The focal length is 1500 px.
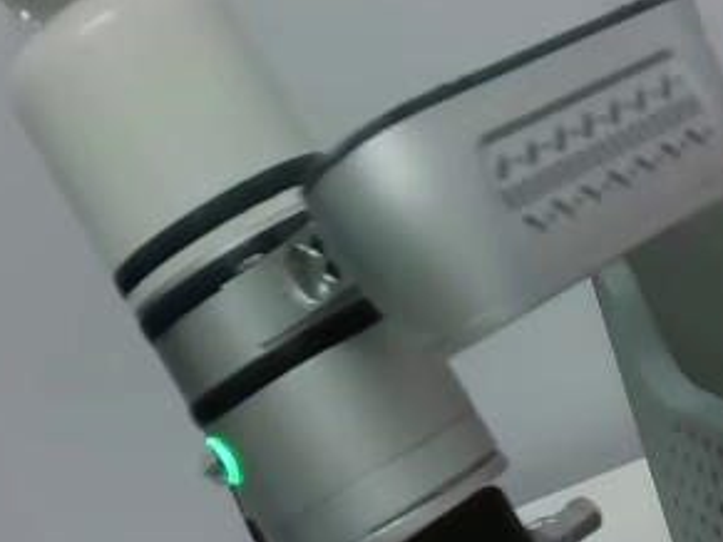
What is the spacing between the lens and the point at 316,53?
2.708 feet

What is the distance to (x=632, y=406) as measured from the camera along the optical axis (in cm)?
49.4

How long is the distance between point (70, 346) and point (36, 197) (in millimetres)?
82

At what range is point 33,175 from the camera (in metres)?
0.794

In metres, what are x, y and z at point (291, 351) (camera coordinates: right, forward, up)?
(-0.016, 0.353, -0.019)

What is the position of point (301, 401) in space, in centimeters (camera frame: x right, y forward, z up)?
(-1.4, 35.2, -3.1)

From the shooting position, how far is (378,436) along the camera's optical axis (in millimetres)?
351

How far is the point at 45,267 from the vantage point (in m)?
0.801

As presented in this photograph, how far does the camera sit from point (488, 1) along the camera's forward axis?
0.844 meters

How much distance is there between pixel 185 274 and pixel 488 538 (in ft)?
0.314

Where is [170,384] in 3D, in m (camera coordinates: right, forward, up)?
(-0.105, 0.822, -0.062)

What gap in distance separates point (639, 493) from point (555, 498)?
0.052 meters

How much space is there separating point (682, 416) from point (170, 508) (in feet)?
1.481

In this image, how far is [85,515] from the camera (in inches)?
32.10

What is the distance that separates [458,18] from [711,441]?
458mm

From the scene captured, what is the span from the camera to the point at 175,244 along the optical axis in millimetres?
361

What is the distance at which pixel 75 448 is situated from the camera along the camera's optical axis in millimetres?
812
